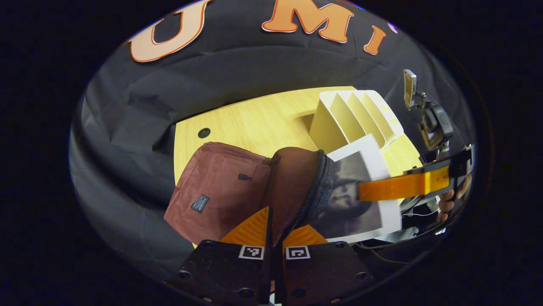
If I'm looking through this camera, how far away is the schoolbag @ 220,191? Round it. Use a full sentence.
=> Looking through the camera, the schoolbag @ 220,191 is about 31 centimetres away.
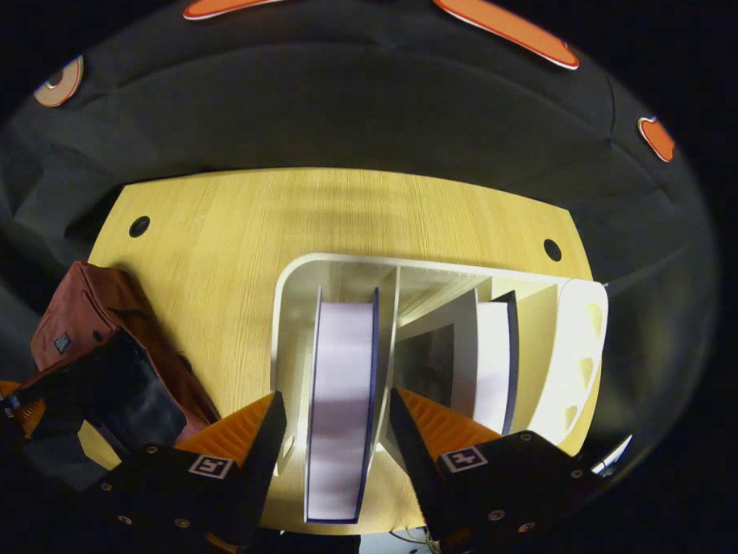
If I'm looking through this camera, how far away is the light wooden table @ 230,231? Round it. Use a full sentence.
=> Looking through the camera, the light wooden table @ 230,231 is about 38 centimetres away.
